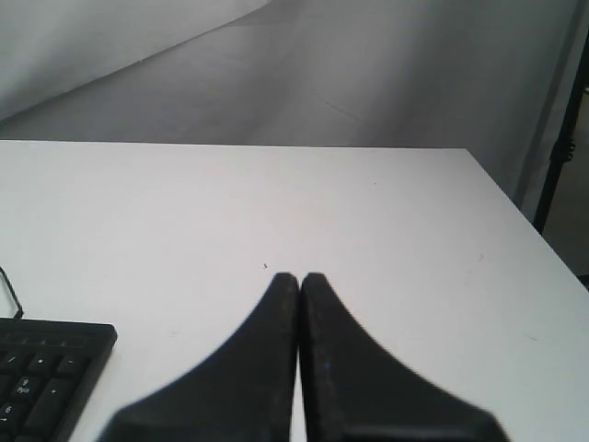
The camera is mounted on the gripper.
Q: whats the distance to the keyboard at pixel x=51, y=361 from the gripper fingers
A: 25.8 centimetres
